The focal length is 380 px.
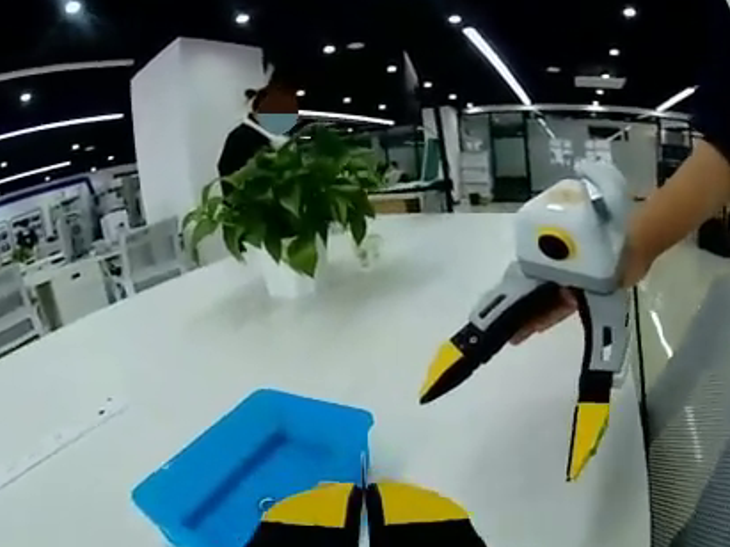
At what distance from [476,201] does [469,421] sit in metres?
5.74

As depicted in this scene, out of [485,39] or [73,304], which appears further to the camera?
[485,39]

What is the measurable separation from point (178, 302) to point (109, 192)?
5.49m

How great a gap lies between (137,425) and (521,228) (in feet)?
1.45

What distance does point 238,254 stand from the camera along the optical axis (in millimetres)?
751

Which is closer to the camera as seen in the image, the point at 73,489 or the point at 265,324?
the point at 73,489

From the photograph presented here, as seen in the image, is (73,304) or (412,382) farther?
(73,304)

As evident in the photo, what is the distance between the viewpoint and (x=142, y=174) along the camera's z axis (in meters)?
3.34

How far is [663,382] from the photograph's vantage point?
284 millimetres

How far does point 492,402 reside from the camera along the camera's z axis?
353mm

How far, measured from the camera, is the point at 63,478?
0.25 metres

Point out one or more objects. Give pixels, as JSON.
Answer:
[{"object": "tweezers", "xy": [363, 492]}]

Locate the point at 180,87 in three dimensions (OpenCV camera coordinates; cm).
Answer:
(-161.3, -169.6, 275.5)

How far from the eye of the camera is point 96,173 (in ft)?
15.23

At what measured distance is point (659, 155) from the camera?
438.8 centimetres

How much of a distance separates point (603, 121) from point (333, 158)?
6009mm

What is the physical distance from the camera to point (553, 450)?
0.27 m

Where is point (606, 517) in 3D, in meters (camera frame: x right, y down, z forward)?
(0.177, 0.170, 0.185)
